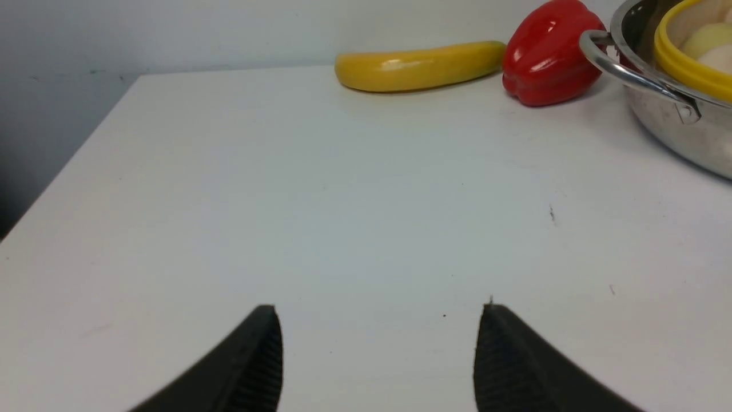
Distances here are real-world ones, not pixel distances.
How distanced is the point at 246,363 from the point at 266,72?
1.591 ft

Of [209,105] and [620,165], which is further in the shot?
[209,105]

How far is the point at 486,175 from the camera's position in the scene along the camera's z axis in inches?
14.91

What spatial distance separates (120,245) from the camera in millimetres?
345

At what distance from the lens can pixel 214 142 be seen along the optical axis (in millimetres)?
438

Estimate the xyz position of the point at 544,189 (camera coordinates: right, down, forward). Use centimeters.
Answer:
(12.3, -1.6, 36.3)

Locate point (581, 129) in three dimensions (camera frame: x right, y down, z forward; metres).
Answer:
(0.172, -0.067, 0.418)

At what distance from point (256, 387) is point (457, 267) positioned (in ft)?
0.748

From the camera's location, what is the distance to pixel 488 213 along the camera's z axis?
348mm

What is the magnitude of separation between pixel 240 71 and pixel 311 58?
2.99 inches

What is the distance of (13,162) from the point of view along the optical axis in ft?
2.035

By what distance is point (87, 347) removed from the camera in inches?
11.17

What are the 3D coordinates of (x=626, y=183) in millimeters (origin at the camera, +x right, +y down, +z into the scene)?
(181, -20, 363)

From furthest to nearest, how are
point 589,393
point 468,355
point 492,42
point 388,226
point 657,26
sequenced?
1. point 492,42
2. point 657,26
3. point 388,226
4. point 468,355
5. point 589,393

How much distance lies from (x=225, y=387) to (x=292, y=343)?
201mm

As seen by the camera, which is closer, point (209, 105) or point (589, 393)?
point (589, 393)

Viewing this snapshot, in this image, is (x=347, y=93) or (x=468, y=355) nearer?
(x=468, y=355)

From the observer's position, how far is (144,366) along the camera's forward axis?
0.272 metres

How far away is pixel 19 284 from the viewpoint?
1.062 feet

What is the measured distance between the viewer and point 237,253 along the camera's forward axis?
333 millimetres

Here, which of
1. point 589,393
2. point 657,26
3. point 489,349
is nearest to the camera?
point 589,393

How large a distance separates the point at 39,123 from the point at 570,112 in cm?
56.0
